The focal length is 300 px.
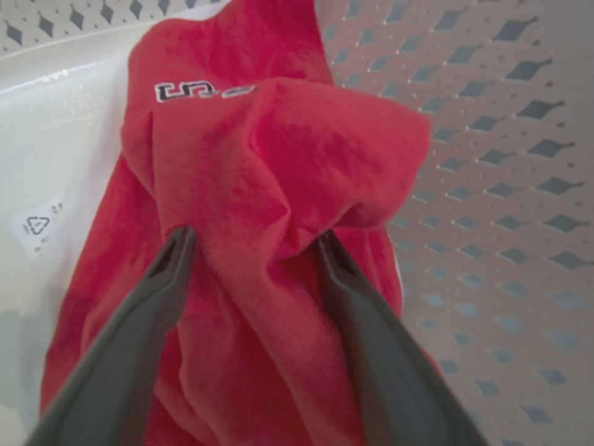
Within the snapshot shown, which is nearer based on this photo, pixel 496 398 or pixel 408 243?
pixel 496 398

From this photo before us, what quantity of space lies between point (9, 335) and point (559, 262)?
0.681 feet

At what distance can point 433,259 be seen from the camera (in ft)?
0.404

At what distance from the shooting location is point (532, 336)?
9.9 centimetres

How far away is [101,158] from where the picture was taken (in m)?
0.129

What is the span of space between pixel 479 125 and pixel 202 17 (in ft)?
0.402

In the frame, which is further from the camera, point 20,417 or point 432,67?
point 20,417

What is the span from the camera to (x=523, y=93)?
0.271 ft

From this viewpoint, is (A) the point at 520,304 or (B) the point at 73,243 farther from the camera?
(B) the point at 73,243

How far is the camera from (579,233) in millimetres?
86

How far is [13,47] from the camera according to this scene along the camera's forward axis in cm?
9.9

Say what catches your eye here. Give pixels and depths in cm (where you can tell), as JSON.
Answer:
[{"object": "label", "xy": [40, 226], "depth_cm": 12.1}, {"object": "red clothing", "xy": [263, 160]}]

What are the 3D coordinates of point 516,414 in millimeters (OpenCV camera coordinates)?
(66, 58, 97)

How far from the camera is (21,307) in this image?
12.0cm

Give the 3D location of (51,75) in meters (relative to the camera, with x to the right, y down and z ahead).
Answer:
(-0.106, -0.064, 0.115)

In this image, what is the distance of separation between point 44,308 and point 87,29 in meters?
0.123

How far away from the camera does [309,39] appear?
0.416 ft

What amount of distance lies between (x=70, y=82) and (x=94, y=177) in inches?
1.72
